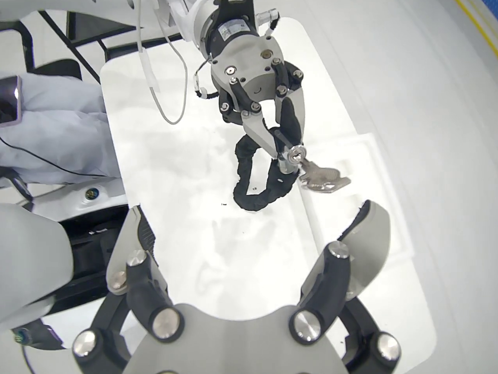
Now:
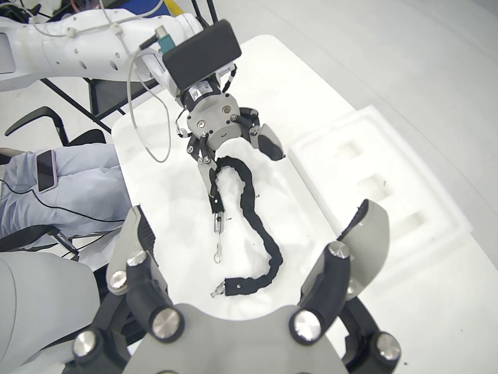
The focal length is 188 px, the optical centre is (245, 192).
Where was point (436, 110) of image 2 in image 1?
[408, 136]
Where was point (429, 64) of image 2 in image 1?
[416, 93]
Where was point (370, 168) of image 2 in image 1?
[355, 187]
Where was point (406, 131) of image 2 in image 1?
[379, 148]
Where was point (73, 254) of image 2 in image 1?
[27, 201]
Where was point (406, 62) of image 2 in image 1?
[398, 83]
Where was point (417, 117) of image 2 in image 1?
[391, 139]
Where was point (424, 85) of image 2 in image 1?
[406, 111]
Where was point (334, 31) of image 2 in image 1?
[346, 29]
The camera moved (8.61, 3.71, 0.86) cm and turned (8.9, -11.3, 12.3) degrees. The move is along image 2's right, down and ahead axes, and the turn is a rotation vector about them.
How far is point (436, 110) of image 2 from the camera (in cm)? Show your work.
In image 1: (408, 136)
Lens distortion: too large to triangulate
Estimated depth: about 103.1 cm
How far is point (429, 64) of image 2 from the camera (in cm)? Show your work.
In image 1: (416, 93)
Lens distortion: too large to triangulate
Estimated depth: about 113.3 cm
